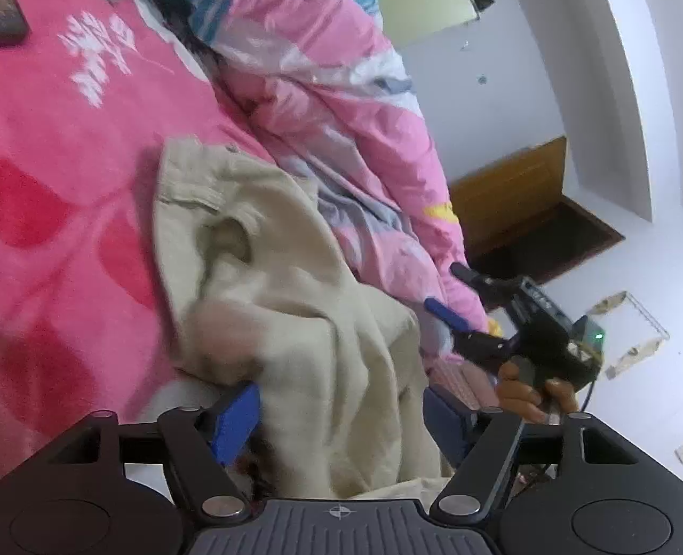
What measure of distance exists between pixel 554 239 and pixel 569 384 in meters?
2.59

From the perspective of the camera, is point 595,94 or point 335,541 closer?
point 335,541

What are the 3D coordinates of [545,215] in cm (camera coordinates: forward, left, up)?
(278.8, -158.5, 49.4)

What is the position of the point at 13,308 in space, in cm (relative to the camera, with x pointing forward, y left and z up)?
(10.3, 11.4, -0.9)

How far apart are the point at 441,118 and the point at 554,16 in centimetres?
120.4

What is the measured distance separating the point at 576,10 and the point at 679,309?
2.03 m

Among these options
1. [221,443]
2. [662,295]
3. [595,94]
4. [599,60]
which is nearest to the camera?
[221,443]

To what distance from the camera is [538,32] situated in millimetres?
2142

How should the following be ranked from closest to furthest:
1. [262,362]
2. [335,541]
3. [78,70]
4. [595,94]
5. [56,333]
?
[335,541] → [56,333] → [262,362] → [78,70] → [595,94]

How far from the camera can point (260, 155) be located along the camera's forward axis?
1.780ft

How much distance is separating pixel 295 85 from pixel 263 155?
112mm

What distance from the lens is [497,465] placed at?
0.07 m

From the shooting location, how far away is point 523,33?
217.2 cm

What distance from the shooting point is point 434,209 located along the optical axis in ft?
2.56

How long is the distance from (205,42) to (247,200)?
0.38m

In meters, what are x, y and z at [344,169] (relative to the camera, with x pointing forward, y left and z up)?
(0.646, -0.006, 0.180)

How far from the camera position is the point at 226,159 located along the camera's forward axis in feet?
0.77

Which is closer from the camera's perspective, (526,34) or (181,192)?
(181,192)

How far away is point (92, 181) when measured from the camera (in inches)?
6.57

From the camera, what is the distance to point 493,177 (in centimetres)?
246.4

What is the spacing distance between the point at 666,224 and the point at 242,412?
292.8 centimetres

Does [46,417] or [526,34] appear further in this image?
[526,34]

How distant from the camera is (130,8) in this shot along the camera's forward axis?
12.56 inches
